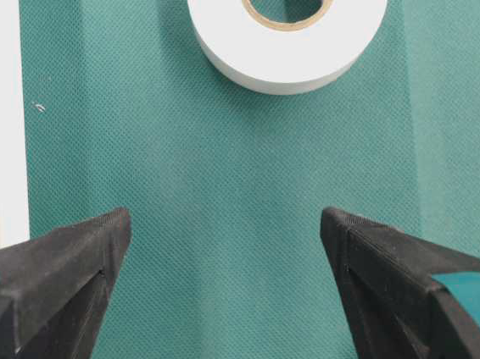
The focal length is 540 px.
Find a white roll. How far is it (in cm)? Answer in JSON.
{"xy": [270, 57], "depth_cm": 20.2}
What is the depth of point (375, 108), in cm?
21.7
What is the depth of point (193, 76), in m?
0.220
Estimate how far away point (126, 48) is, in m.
0.222
